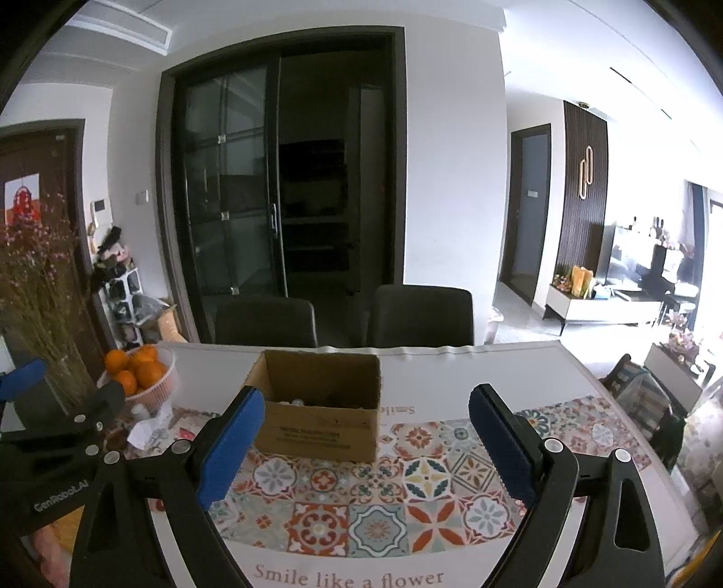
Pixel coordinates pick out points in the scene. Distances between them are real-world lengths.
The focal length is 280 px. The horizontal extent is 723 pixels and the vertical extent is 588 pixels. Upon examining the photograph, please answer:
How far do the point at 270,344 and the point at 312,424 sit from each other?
499mm

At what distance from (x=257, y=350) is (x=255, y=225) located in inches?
41.82

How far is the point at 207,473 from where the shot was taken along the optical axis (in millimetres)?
65

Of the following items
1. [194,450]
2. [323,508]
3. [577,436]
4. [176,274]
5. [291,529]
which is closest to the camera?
[194,450]

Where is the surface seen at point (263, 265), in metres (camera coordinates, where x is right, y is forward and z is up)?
(-0.653, 1.681, 0.295)

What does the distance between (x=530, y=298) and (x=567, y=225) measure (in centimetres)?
108.3

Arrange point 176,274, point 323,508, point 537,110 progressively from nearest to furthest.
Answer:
point 323,508
point 176,274
point 537,110

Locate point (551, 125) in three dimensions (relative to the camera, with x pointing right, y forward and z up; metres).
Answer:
(1.935, 1.924, 1.930)

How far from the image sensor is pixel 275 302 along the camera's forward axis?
865 millimetres

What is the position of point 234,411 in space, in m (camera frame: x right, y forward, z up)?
(-0.049, 0.092, -0.037)

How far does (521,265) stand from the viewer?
3.447 meters

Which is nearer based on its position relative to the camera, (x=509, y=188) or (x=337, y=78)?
(x=337, y=78)

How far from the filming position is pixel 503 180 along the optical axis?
1355mm

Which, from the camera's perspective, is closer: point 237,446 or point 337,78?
point 237,446

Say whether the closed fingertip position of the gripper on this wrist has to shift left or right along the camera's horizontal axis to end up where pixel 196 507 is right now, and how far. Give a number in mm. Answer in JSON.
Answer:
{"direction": "left", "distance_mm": 45}

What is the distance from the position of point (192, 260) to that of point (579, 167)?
344.1 centimetres

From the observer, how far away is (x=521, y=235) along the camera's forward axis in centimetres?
339.2

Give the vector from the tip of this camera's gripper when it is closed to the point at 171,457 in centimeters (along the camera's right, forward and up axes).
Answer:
(-6.2, -6.6, -1.0)

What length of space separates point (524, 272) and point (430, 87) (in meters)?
2.990

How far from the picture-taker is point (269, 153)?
1.370m

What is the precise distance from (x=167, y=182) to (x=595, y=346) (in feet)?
12.301

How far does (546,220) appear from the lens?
2.418 m

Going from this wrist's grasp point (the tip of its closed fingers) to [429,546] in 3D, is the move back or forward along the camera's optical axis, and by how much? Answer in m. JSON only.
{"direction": "forward", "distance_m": 0.177}

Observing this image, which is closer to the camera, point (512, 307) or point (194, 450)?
point (194, 450)

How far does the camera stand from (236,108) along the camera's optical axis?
1.232m

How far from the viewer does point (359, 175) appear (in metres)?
1.569

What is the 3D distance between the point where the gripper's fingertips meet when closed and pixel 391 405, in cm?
51.7
